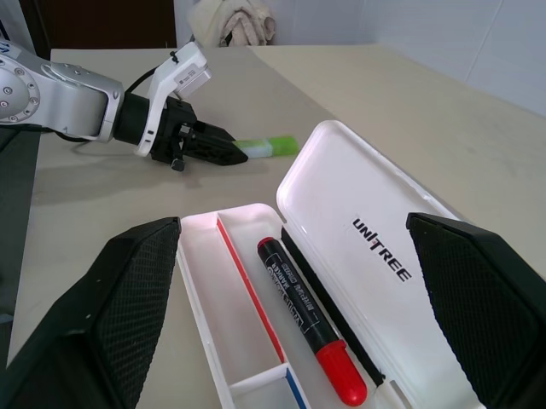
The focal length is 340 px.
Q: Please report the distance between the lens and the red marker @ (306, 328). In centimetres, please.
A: That's 21.9 cm.
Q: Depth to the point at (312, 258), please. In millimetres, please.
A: It's about 257 mm away.
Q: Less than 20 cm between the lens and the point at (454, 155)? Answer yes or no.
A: No
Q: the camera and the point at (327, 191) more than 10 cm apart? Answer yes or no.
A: Yes
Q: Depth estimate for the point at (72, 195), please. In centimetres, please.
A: 32.7 cm.
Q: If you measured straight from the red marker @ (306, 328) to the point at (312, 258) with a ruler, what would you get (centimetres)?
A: Around 5.6 cm.
